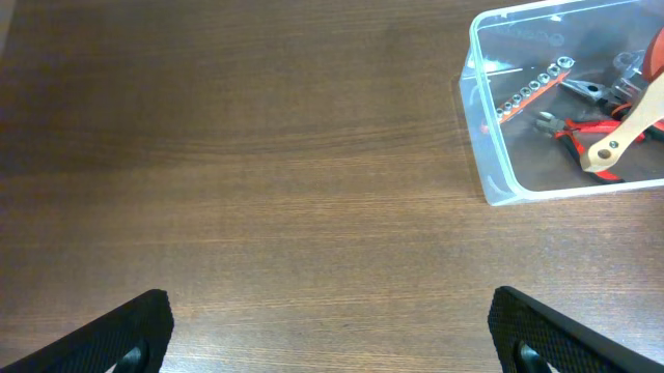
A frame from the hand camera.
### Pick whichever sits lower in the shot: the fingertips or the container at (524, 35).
the fingertips

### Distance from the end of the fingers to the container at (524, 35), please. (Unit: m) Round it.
0.37

